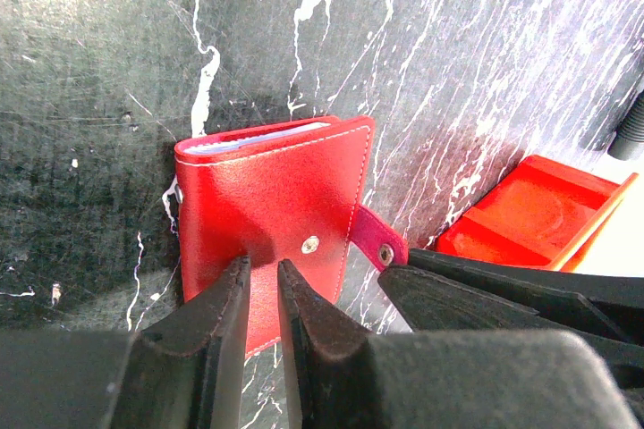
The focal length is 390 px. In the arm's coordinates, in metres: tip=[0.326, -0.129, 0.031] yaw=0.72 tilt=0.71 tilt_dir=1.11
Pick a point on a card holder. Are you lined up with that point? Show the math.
Card holder: at (270, 189)
Where the gripper would land if lowered straight down: (260, 263)
Error right in the picture ≈ 0.004 m
Error up in the picture ≈ 0.033 m
Picture right, in the arm's axes = (cos(yaw), sin(yaw)) = (cos(0.72), sin(0.72)) = (0.752, 0.659)
Picture up, in the arm's axes = (-sin(yaw), cos(yaw)) = (-0.659, 0.752)
Move = error right × picture right + error up × picture up = 0.004 × (0.752, 0.659) + 0.033 × (-0.659, 0.752) = (-0.019, 0.027) m
Target = tip + move = (0.326, -0.129) + (-0.019, 0.027) = (0.307, -0.102) m
Length of the move = √((-0.019)² + 0.027²) = 0.033 m
Lined up (within 0.02 m)? 0.033 ≥ 0.02, so no
